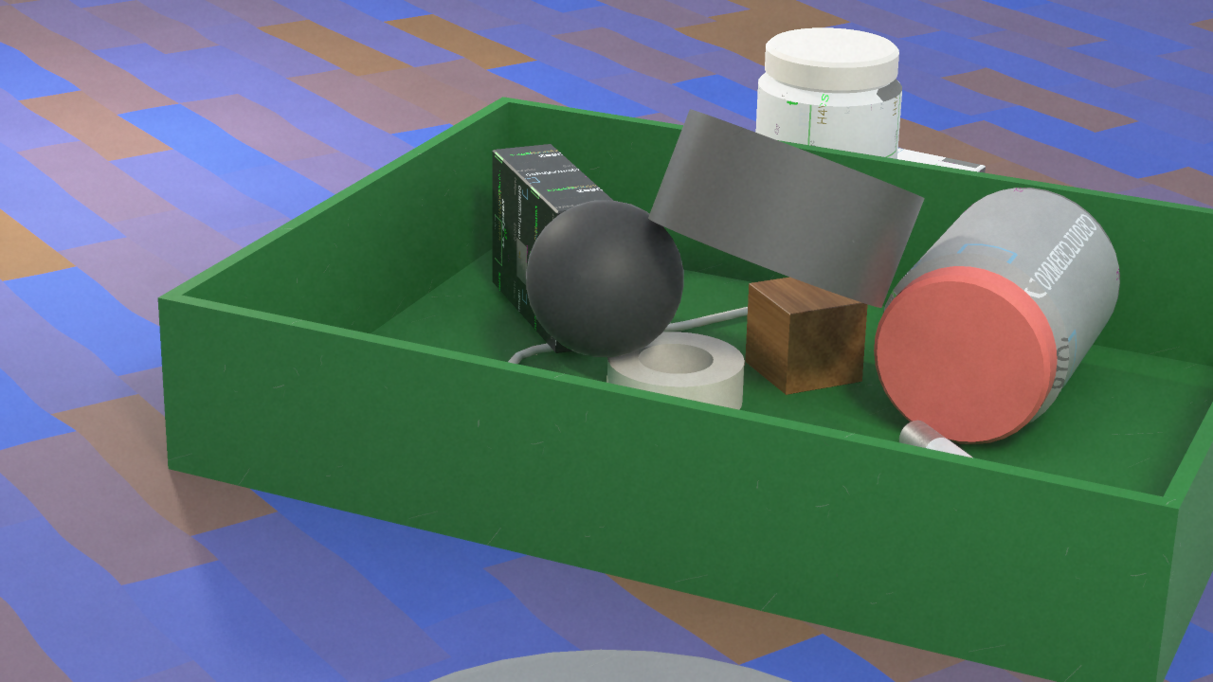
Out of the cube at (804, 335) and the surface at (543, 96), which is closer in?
The cube at (804, 335).
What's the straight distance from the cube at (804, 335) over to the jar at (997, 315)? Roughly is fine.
0.10 m.
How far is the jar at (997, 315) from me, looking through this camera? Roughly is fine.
0.93 m.
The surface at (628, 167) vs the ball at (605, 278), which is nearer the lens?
The ball at (605, 278).
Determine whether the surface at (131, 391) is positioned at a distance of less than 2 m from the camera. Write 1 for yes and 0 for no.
1
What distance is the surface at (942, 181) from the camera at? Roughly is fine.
1.07 m.
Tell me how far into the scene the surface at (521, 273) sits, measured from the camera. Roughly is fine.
1.07 m.
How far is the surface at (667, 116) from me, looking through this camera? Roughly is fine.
1.38 m.
